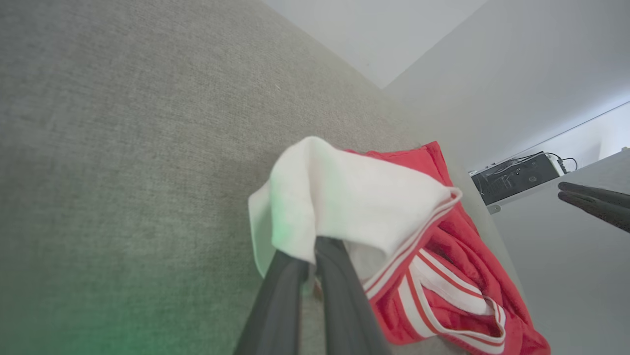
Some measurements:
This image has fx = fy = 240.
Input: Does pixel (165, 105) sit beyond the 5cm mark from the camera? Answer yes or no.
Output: yes
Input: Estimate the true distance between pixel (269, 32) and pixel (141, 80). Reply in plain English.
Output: Best guess: 14.0cm.
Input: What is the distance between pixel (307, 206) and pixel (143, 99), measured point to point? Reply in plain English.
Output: I get 9.5cm.
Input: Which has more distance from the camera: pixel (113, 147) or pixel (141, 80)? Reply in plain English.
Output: Pixel (141, 80) lies farther out.
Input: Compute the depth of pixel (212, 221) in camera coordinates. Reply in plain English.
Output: It's about 10.8cm away.
